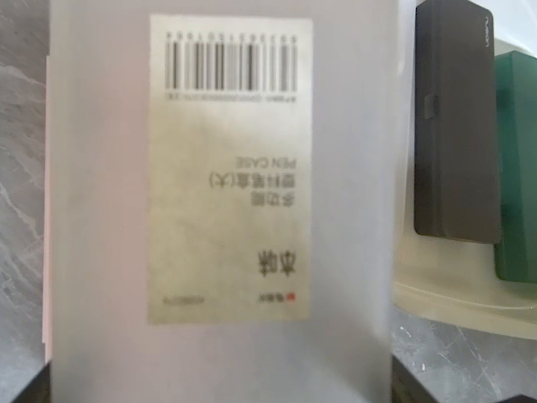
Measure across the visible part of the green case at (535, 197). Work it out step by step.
Actual span ≈ 19.3 cm
Edges: (535, 58), (535, 282)
Span in the image = 282 - 58 = 224 px
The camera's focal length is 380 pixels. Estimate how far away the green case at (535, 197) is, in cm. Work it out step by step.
Distance = focal length * actual span / span in the image = 380 * 19.3 / 224 = 32.7 cm
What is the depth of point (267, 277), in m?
0.075
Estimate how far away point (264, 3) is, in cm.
7.3
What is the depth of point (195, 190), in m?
0.073
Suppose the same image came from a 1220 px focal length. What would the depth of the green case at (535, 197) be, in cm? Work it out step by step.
Distance = focal length * actual span / span in the image = 1220 * 19.3 / 224 = 105.1 cm
